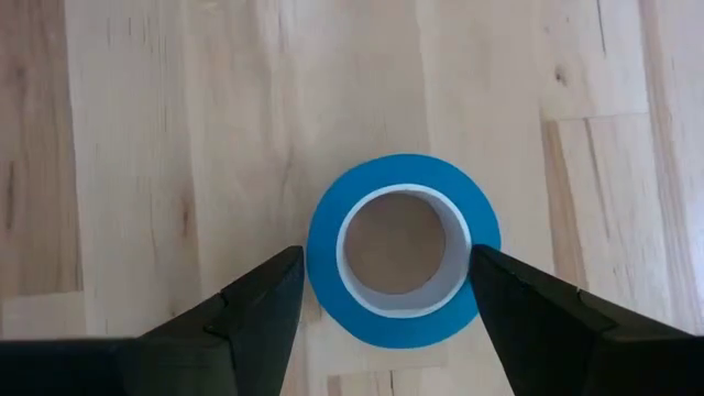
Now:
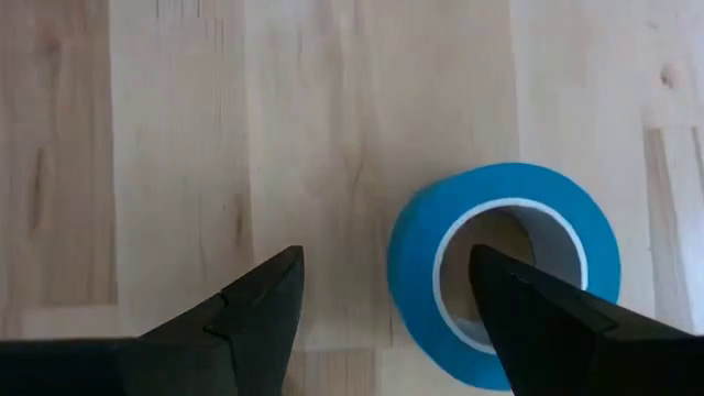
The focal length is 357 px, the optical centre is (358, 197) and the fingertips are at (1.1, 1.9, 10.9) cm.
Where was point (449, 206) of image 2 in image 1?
[350, 192]
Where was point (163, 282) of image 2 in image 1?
[122, 269]
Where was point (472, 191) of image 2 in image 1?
[369, 179]
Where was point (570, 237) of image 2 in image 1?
[456, 216]
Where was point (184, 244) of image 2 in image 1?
[138, 236]
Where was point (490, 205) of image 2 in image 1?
[385, 190]
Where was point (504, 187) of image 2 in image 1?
[397, 175]
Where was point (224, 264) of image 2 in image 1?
[173, 253]
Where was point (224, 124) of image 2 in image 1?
[170, 132]
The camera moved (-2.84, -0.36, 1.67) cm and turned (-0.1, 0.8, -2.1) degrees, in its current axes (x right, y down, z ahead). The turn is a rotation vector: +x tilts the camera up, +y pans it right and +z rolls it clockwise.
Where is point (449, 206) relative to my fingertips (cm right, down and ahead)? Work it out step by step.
In image 1: (350, 192)
Lens distortion: small
Without the rotation = (350, 192) rotated by (0.1, -0.8, 2.1) degrees = (345, 191)
Shift in x = 345 - 449 = -104 px
Pixels from centre = 345 - 358 = -13 px
Depth = (focal length * move right - pixels from centre * move ahead) / shift = (357 * (-2.84) - (-13) * 1.67) / (-104) = (-1013.88 - (-21.71)) / (-104) = -992.17 / (-104) = 9.5 cm
Right of the camera = (x - centre x) * depth / focal length = (449 - 358) * 9.5 / 357 = 2.4 cm
Down from the camera = (y - centre y) * depth / focal length = (206 - 197) * 9.5 / 357 = 0.2 cm
Offset = (right, down, depth) - fingertips = (2.4, 0.2, 9.5) - (1.1, 1.9, 10.9) = (1.3, -1.7, -1.4) cm
Between the fingers? no
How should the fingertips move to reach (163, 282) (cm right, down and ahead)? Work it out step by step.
In image 1: (122, 269)
Lens distortion: small
Without the rotation = (122, 269) rotated by (0.1, -0.8, 2.1) degrees = (112, 260)
Shift in x = 112 - 163 = -51 px
Pixels from centre = 112 - 358 = -246 px
Depth = (focal length * move right - pixels from centre * move ahead) / shift = (357 * (-2.84) - (-246) * 1.67) / (-51) = (-1013.88 - (-410.82)) / (-51) = -603.06 / (-51) = 11.8 cm
Right of the camera = (x - centre x) * depth / focal length = (163 - 358) * 11.8 / 357 = -6.4 cm
Down from the camera = (y - centre y) * depth / focal length = (282 - 197) * 11.8 / 357 = 2.8 cm
Offset = (right, down, depth) - fingertips = (-6.4, 2.8, 11.8) - (1.1, 1.9, 10.9) = (-7.5, 0.9, 0.9) cm
Between the fingers? no
